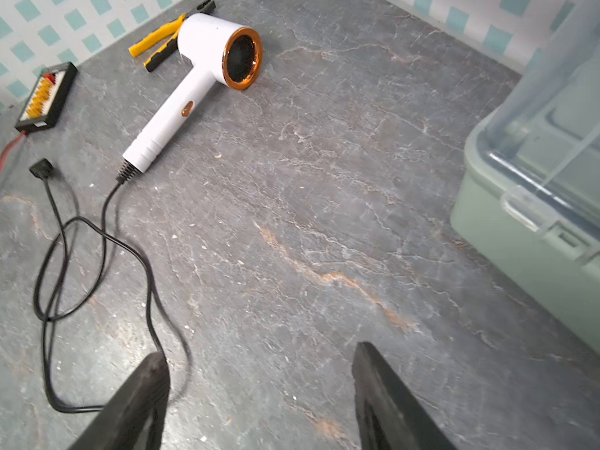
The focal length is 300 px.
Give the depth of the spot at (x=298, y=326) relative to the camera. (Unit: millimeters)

288 mm

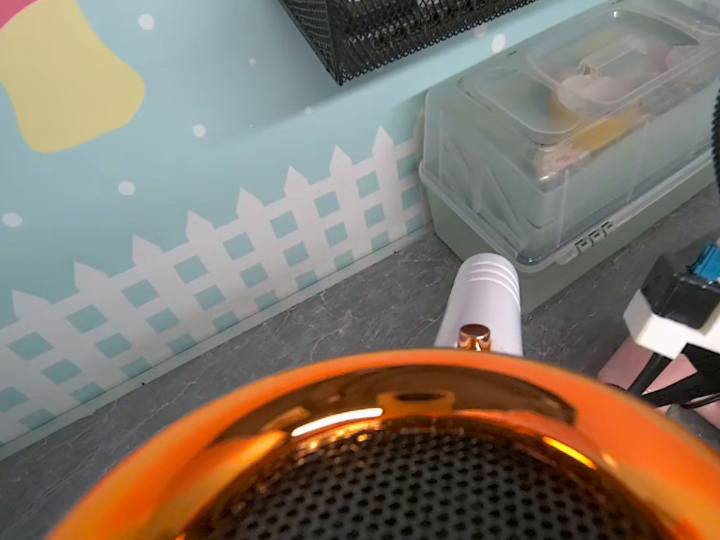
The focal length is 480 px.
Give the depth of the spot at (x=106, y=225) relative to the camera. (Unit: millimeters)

526 mm

